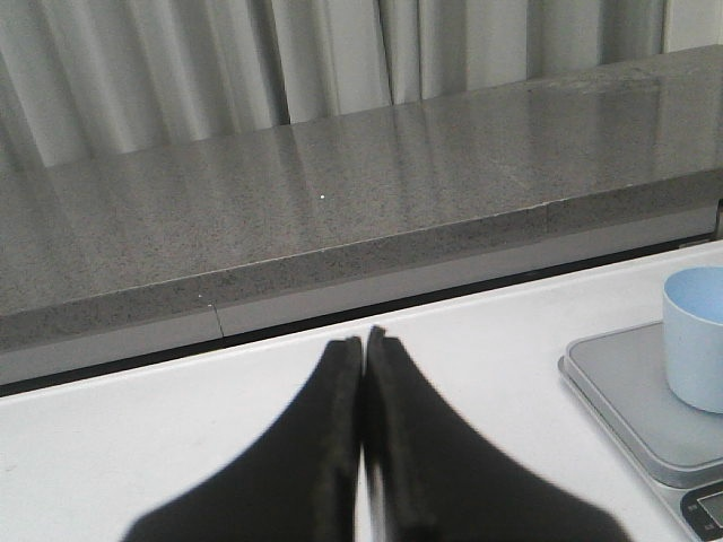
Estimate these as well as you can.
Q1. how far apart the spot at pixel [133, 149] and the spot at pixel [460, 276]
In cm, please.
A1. About 78.6 cm.

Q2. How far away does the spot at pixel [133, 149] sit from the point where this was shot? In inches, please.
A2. The depth is 44.0 in.

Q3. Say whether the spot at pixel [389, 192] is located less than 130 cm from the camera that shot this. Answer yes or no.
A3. Yes

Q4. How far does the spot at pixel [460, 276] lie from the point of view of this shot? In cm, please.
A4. Somewhere near 62.7 cm.

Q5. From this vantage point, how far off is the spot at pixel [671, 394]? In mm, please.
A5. The camera is 405 mm from the spot at pixel [671, 394].

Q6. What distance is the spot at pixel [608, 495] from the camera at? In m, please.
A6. Its depth is about 0.386 m.

